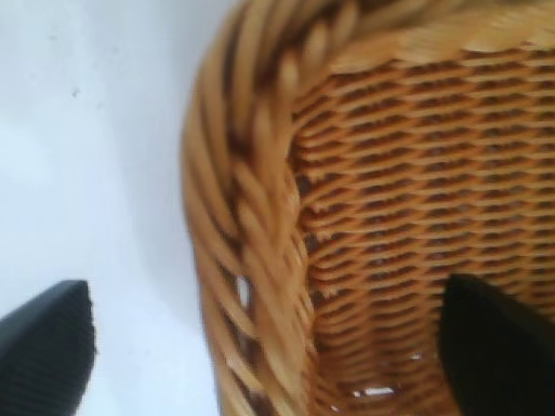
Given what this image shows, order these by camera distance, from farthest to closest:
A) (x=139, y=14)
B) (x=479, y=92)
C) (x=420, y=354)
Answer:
(x=420, y=354), (x=479, y=92), (x=139, y=14)

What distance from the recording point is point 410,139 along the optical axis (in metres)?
0.181

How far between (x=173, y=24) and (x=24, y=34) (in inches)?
1.57

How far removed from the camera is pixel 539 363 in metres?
0.086

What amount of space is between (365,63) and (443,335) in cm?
8.4

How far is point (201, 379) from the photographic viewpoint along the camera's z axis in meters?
0.199

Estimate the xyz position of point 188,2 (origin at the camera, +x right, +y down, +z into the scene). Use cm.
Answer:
(-2.5, -5.8, 15.7)

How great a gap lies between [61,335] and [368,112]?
0.365 feet

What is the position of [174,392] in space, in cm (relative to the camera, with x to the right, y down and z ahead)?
(-3.6, 6.5, 19.7)

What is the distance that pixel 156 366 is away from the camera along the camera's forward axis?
192 mm

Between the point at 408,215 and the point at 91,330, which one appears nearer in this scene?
the point at 91,330

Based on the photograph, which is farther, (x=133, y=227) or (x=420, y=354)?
(x=420, y=354)

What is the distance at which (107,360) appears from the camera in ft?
0.621

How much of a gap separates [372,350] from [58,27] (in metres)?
0.149

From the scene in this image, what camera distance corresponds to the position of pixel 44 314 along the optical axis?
0.329ft

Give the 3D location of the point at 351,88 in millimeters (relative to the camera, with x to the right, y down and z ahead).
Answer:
(22, -37, 171)

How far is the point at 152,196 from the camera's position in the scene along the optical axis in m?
0.173

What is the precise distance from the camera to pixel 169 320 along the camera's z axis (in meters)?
0.187

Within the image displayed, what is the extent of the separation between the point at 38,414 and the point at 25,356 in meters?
0.012

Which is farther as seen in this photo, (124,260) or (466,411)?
(124,260)

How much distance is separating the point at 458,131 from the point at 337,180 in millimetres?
44

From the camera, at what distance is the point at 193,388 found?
0.198 meters

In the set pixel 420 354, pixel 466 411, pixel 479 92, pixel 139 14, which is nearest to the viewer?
pixel 466 411
